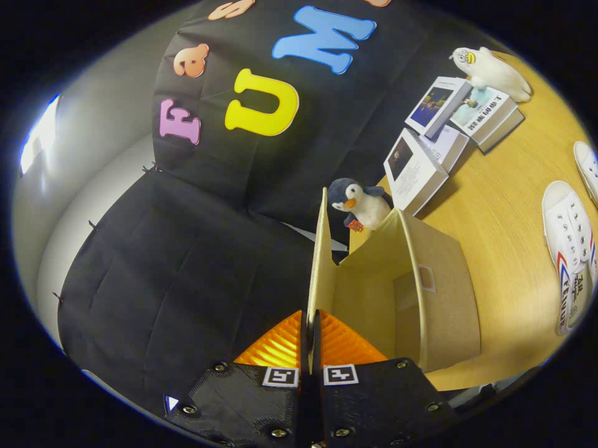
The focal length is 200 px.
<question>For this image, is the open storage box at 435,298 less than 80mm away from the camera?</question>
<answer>No</answer>
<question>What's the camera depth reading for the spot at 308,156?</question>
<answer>840mm</answer>
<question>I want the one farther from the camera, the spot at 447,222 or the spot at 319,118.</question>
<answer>The spot at 319,118</answer>
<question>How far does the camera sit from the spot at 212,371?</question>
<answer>58mm</answer>
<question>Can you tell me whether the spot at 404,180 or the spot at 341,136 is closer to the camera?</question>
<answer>The spot at 404,180</answer>
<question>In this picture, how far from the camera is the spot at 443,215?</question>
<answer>376mm</answer>
